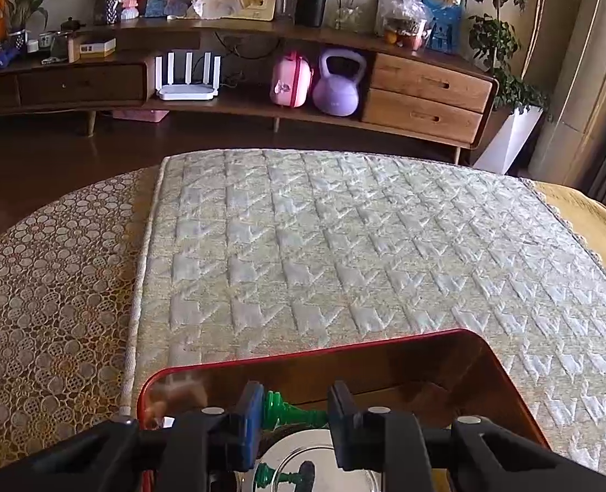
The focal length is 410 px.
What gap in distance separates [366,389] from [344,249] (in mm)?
151

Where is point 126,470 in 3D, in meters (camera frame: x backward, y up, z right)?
(-0.071, -0.046, -0.037)

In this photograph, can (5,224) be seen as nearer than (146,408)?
No

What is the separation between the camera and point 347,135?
1.679 metres

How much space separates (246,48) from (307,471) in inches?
70.96

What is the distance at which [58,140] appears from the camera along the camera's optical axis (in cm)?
148.5

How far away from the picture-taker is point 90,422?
201 mm

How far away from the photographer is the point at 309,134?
5.502ft

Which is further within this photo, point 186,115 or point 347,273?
point 186,115

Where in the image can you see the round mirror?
(355, 482)

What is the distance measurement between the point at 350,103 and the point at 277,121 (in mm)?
344

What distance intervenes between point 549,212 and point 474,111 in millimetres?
1191

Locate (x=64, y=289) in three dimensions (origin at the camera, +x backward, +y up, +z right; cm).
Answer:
(-27.9, -2.9, -18.2)

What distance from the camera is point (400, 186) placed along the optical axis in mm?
472

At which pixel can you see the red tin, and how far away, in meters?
(467,370), 0.219 meters

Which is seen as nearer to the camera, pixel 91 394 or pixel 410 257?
pixel 91 394

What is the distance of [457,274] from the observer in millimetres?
356

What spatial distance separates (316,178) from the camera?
0.433 m

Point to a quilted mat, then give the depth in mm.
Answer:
[327,256], 346 mm

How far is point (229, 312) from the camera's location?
0.923ft
